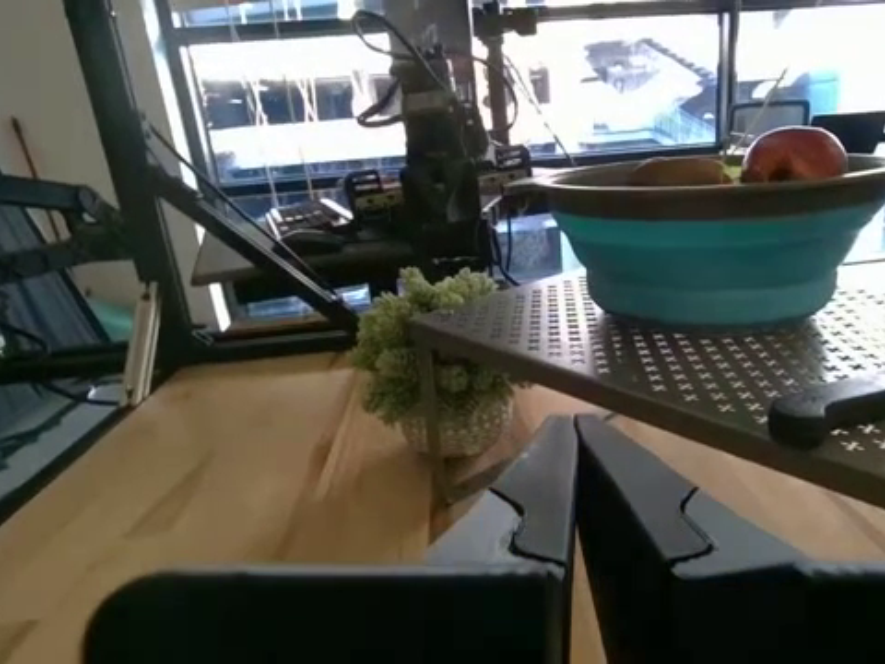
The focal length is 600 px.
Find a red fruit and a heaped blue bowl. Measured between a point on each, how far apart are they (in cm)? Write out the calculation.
Red fruit: at (797, 154), depth ≈ 26.3 cm
Heaped blue bowl: at (719, 255), depth ≈ 27.2 cm
Offset across the image ≈ 5.4 cm
Depth offset = 27.2 - 26.3 = 0.9 cm
Straight-line distance = √(offset across the image² + depth offset²) = √(5.4² + 0.9²) = 5.5 cm
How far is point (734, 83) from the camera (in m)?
3.571
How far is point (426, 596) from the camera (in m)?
0.034
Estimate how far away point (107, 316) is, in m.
3.239
